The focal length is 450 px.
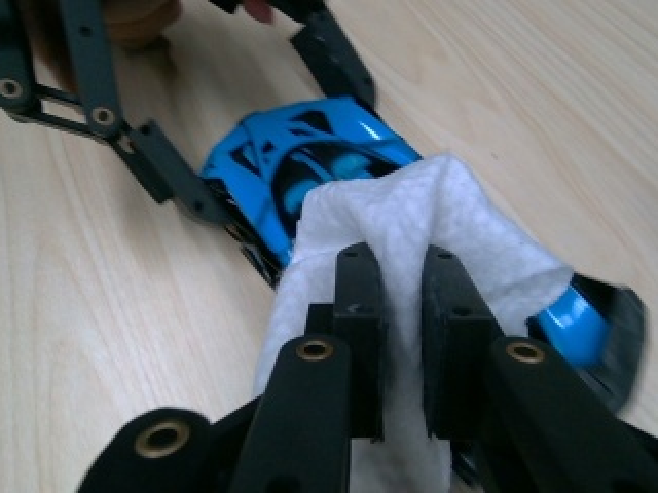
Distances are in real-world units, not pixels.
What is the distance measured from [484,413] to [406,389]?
1.8 centimetres

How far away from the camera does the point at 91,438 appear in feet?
0.42

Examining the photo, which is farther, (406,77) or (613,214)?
(406,77)

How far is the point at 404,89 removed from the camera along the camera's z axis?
0.20m

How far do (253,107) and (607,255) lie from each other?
154mm

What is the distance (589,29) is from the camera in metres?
0.23

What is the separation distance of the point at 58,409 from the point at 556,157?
200 millimetres

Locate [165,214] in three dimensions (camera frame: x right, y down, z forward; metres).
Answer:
(-0.060, -0.012, 0.168)

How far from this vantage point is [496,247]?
0.294 feet

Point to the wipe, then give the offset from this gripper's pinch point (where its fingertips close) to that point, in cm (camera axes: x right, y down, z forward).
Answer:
[408, 237], offset (0.1, -0.8, -2.7)

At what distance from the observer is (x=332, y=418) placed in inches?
2.12

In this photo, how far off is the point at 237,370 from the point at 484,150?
0.428 ft

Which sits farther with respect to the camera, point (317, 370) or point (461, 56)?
point (461, 56)

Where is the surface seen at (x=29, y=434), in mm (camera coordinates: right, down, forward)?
(-84, 53, 129)

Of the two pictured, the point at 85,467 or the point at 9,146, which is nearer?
the point at 85,467

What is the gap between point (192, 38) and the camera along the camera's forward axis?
22.2cm

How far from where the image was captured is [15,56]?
0.407 feet

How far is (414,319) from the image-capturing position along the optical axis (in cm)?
8.6
